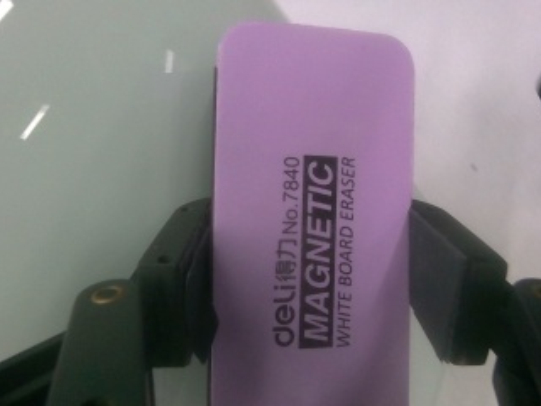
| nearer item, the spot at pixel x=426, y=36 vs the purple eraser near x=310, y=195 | The purple eraser near x=310, y=195. |
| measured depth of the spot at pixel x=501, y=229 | 240 millimetres. |
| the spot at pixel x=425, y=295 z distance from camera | 77 millimetres. |
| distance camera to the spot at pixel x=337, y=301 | 81 millimetres. |
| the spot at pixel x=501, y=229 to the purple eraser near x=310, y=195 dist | 215 millimetres. |
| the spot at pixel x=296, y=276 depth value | 80 millimetres. |
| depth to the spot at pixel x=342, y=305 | 81 millimetres. |
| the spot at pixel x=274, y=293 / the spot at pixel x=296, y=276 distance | 6 millimetres. |
